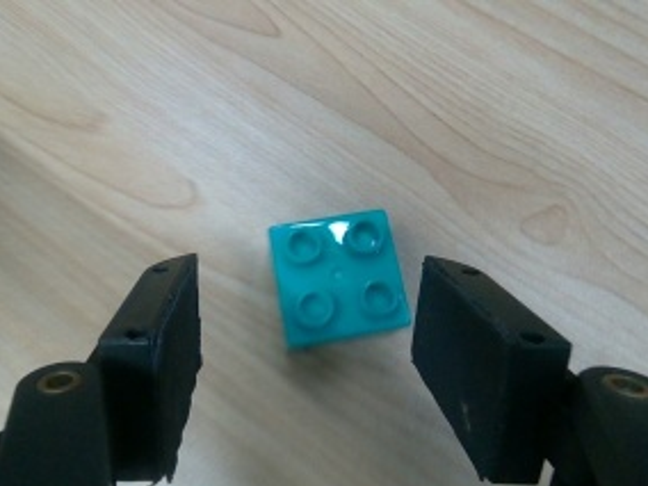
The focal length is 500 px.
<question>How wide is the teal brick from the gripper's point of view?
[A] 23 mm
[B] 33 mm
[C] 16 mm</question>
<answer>[B]</answer>
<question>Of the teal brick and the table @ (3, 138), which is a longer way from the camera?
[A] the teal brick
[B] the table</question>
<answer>[B]</answer>
